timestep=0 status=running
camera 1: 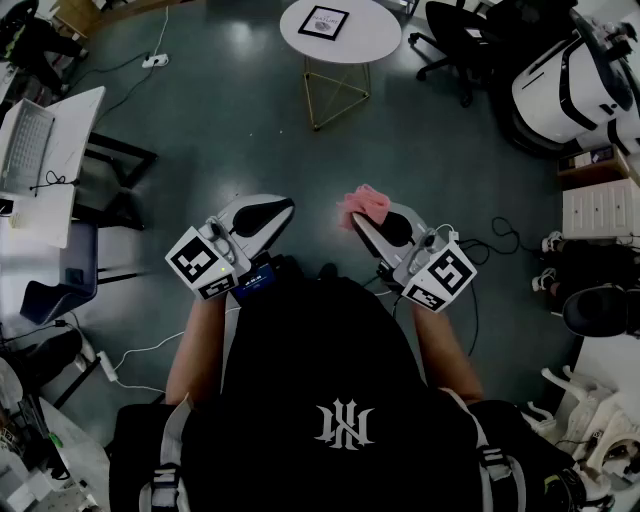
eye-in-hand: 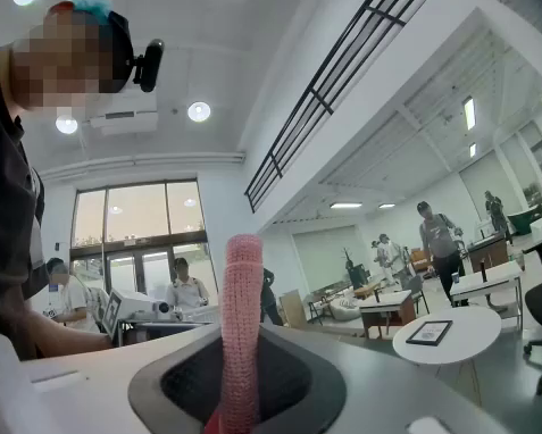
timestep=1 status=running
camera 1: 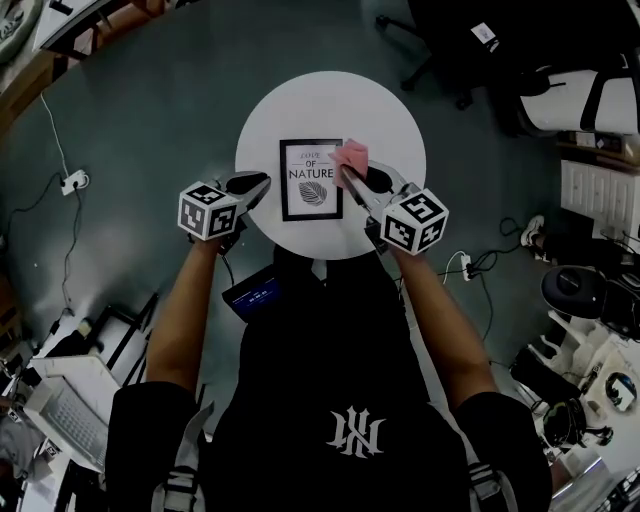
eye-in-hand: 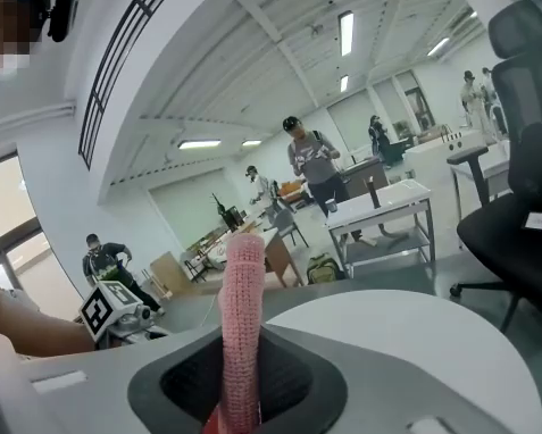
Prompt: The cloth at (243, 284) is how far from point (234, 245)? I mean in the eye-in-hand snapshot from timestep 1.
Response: 0.02 m.

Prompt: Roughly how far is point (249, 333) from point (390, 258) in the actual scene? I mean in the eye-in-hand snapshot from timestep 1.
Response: 1.73 m.

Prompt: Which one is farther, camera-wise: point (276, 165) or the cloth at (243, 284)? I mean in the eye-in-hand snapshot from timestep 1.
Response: Point (276, 165).

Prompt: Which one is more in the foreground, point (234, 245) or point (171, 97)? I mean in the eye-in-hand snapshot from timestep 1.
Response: Point (234, 245).

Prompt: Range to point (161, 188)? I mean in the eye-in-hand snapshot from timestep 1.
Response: 3.93 m.

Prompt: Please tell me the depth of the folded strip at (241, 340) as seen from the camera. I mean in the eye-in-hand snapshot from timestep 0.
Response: 0.07 m.

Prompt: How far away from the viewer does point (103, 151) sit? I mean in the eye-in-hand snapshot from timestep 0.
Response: 3.19 m.

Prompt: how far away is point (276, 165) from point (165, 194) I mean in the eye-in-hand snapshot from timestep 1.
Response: 4.15 m.

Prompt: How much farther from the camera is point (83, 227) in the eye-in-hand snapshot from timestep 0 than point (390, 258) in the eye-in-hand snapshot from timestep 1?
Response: 1.35 m.

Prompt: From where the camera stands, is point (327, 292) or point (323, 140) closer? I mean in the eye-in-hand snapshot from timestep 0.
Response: Point (323, 140).

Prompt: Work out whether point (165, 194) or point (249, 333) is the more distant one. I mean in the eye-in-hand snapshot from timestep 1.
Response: Point (165, 194).

